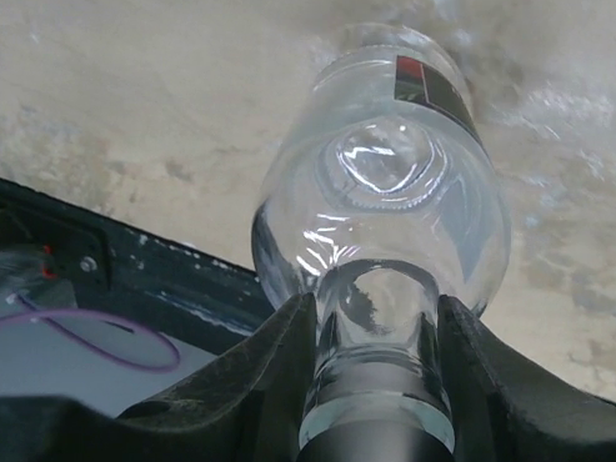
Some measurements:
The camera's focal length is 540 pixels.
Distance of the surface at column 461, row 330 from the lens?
11.5 centimetres
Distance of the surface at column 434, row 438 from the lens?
9.9 centimetres
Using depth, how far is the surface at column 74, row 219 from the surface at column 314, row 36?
29.6 centimetres
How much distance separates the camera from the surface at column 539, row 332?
36.1 centimetres
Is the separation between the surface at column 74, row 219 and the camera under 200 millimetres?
no
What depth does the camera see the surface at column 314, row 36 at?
32.2 centimetres
